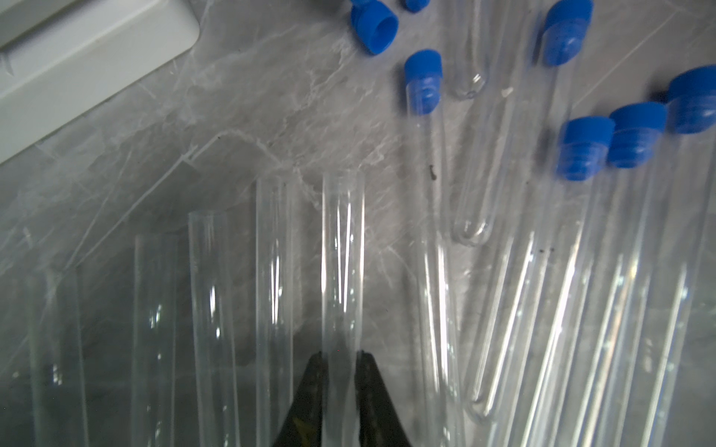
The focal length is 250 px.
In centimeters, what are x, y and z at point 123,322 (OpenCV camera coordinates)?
(-10.3, 4.2, 11.5)

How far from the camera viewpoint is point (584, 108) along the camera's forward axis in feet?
0.352

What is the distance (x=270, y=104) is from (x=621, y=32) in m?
0.158

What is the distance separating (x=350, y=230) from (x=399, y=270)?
0.027 meters

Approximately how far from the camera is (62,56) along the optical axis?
104mm

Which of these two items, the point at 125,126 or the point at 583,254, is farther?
the point at 125,126

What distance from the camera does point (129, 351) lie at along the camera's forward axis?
11.4 cm

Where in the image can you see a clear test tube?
[343, 251]

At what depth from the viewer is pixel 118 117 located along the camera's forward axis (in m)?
0.126

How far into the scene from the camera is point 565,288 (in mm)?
101

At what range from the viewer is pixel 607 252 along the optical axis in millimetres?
101

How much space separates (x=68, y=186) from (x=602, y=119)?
9.31 inches

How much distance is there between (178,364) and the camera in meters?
0.111

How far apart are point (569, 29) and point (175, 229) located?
18.6cm

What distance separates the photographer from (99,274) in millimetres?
119

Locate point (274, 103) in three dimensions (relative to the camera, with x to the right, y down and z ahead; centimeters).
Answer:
(-3.5, -5.4, 12.0)
